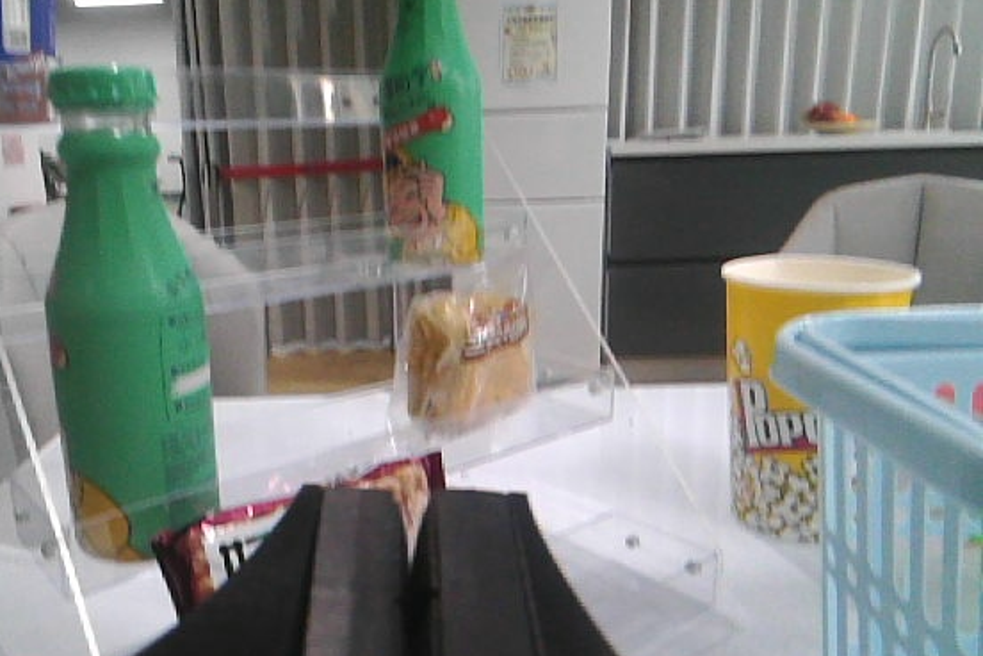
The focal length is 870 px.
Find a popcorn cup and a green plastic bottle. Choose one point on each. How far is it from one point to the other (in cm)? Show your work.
Popcorn cup: pixel (771, 289), depth ~ 55.6 cm
Green plastic bottle: pixel (125, 321), depth ~ 35.6 cm
Difference in the image plane ~ 34.5 cm
Depth difference = 55.6 - 35.6 = 20.0 cm
Total distance = sqrt(difference in the image plane**2 + depth difference**2) = sqrt(34.5**2 + 20.0**2) = 39.9 cm
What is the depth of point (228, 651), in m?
0.08
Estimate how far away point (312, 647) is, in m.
0.08
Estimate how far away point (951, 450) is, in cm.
26.3
